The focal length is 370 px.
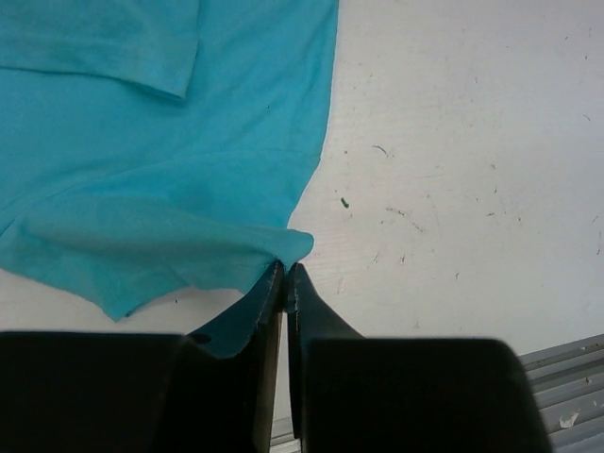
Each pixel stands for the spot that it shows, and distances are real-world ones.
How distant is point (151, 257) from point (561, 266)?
0.330m

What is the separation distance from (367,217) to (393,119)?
7.1cm

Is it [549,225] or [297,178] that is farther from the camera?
[549,225]

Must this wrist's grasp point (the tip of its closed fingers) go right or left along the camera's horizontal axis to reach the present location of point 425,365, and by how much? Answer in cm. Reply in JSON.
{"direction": "right", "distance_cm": 1.7}

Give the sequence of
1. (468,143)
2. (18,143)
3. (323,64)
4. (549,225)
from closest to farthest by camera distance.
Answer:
(18,143), (323,64), (468,143), (549,225)

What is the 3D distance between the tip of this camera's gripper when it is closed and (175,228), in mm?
82

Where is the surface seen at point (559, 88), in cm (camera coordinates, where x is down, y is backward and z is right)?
(-11.4, -29.0, 20.4)

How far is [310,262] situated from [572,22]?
27.5 centimetres

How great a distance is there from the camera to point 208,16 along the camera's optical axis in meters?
0.214

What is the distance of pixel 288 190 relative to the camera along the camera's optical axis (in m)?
0.239

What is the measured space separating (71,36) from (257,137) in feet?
0.360

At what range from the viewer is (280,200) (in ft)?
0.777

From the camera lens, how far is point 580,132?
302 mm

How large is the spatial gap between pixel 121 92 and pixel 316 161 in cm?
12.2

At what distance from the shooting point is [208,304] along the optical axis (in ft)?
0.796

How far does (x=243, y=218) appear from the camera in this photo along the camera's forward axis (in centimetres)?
22.6

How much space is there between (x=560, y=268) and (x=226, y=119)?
0.996 ft

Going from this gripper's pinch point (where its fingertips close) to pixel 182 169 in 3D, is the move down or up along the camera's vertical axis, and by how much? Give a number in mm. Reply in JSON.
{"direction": "up", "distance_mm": 54}

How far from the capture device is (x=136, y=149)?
212 millimetres

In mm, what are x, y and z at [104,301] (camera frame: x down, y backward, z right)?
(41, -218, -118)

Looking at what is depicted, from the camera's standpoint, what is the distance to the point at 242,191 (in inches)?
8.89

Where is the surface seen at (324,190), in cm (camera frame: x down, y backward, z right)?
(-2.9, -25.2, 1.5)

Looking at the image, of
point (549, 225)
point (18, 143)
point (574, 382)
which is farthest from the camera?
point (574, 382)

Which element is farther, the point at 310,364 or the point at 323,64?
the point at 323,64

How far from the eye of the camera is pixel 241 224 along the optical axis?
0.226 m

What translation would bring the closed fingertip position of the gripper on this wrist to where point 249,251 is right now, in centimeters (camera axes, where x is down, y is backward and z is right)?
(-0.6, -4.8, -2.2)
